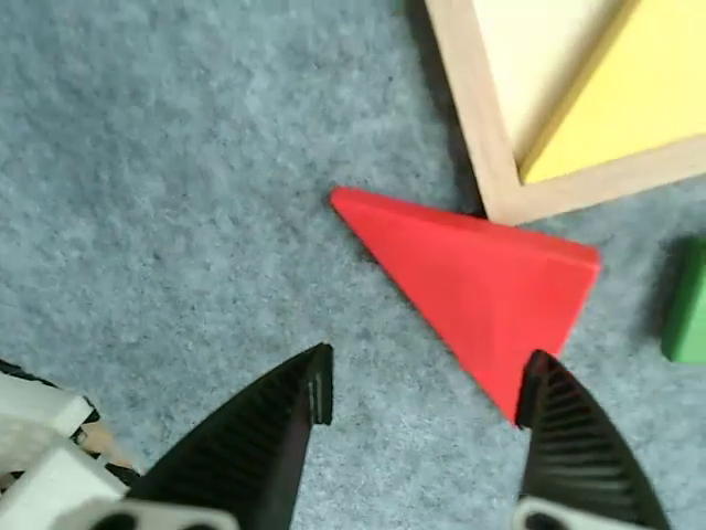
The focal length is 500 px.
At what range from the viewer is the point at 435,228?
126mm

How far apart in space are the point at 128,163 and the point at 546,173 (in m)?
0.111

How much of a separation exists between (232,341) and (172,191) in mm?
53

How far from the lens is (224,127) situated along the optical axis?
0.131 meters

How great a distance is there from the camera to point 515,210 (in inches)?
4.87

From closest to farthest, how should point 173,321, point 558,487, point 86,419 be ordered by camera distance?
point 558,487, point 173,321, point 86,419

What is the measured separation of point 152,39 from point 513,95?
89 mm

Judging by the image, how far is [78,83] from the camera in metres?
0.131

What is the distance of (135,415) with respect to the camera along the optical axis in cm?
18.6

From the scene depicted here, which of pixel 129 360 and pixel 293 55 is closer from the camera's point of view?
pixel 293 55

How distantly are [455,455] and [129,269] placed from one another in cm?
12.6

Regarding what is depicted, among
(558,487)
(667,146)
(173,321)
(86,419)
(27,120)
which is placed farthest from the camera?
(86,419)

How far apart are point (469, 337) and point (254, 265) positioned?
0.220ft

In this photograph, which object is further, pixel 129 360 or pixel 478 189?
pixel 129 360

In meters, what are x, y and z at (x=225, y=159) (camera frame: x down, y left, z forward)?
(-0.029, 0.038, 0.135)

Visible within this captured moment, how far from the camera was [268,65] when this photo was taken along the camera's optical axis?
123 mm

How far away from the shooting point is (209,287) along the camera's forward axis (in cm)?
15.5

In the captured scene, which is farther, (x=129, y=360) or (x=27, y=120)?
(x=129, y=360)

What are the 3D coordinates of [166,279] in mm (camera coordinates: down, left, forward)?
(5, 62, 156)

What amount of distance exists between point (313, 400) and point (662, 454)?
0.414 feet

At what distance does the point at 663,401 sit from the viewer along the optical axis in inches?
6.10

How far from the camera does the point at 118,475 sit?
0.198 m

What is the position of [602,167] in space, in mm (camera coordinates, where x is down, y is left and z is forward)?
(-23, -55, 116)
